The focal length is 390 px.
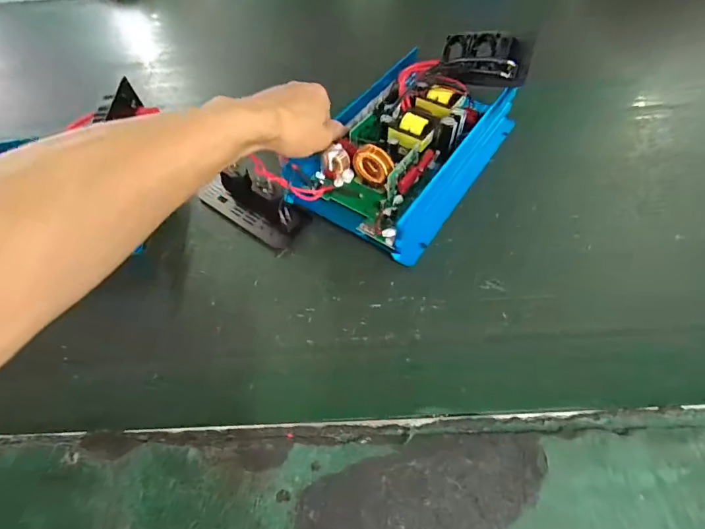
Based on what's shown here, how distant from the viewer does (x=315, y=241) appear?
41.1cm

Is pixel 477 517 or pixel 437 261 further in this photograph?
pixel 437 261

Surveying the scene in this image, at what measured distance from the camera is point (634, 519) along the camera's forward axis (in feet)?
0.853

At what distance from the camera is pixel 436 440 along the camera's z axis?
292mm

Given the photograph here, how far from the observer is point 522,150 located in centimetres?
112.0

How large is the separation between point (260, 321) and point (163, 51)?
86.4 cm

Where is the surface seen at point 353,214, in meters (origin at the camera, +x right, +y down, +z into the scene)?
(0.001, -0.051, 0.397)

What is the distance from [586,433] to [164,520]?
0.317 meters

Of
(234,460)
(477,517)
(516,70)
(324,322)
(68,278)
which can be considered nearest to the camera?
(68,278)

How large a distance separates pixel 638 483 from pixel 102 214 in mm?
382

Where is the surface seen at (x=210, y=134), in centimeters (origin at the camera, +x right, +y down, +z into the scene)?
(-9.7, -8.9, 26.3)

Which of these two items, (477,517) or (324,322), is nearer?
(477,517)

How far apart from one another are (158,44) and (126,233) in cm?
90.9

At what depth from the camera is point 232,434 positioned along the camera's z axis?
1.005 ft

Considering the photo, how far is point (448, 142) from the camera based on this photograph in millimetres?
416

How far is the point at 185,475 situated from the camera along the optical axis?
292 millimetres

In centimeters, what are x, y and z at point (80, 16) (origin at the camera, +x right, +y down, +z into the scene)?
(-57.5, -52.3, 81.4)

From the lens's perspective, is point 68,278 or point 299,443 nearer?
point 68,278

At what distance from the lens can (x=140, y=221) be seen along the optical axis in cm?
22.6

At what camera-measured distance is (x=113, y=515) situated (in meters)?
0.281

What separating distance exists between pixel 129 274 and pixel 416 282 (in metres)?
0.308

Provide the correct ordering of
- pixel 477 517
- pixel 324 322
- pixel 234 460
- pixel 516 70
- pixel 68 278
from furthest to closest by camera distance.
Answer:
1. pixel 516 70
2. pixel 324 322
3. pixel 234 460
4. pixel 477 517
5. pixel 68 278

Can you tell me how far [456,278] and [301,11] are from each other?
794mm
